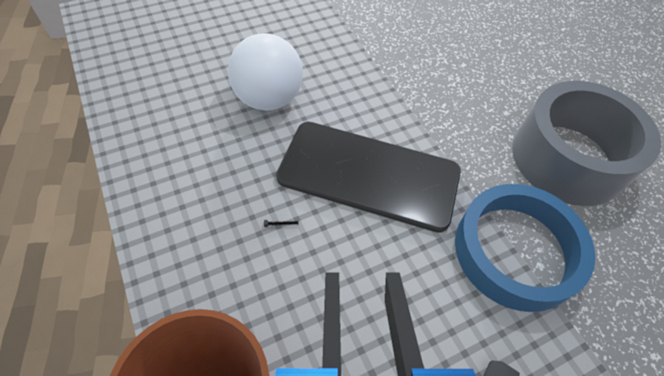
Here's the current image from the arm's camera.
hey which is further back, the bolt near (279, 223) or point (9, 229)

point (9, 229)

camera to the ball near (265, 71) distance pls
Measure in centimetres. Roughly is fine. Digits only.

36

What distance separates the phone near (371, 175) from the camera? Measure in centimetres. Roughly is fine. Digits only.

37

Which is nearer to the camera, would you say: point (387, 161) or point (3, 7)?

point (387, 161)

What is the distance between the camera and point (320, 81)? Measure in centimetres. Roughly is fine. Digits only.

44

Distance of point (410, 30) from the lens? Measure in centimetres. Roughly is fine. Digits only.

49

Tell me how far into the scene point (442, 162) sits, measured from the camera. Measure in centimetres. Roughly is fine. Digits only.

38

